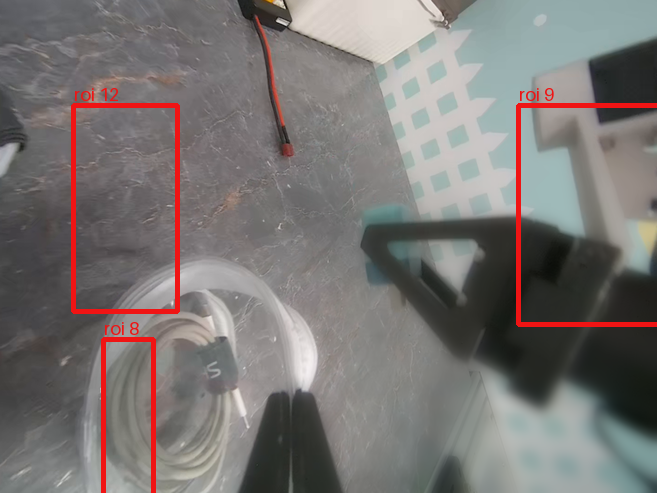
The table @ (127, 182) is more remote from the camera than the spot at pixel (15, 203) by five centimetres.
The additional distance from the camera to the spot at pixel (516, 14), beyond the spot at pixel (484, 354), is thirty-seven centimetres.
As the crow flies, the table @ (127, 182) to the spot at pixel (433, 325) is twenty centimetres.
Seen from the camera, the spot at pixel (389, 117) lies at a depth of sixty centimetres.
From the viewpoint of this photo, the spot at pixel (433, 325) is seventeen centimetres away.
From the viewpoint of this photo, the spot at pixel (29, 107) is fifteen centimetres away.
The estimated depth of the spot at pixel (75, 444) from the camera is fourteen centimetres.
